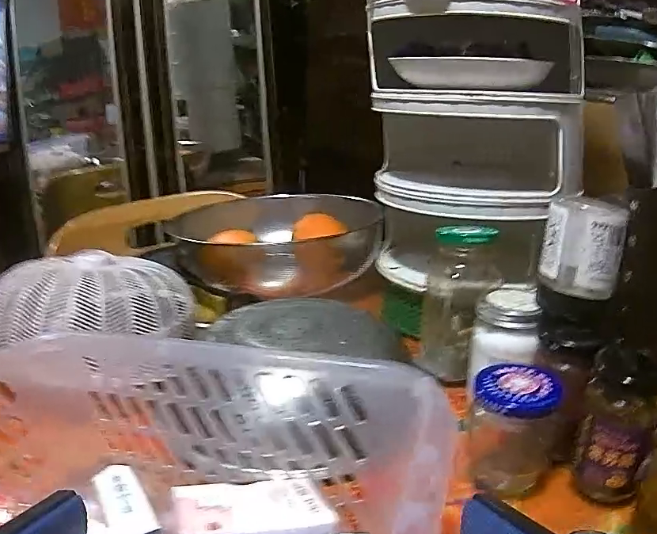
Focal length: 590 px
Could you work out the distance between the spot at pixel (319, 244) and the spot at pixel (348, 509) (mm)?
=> 426 millimeters
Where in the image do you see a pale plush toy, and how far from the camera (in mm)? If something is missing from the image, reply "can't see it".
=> can't see it
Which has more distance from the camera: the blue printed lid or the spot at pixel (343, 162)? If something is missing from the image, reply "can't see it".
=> the spot at pixel (343, 162)
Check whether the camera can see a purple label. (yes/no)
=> yes
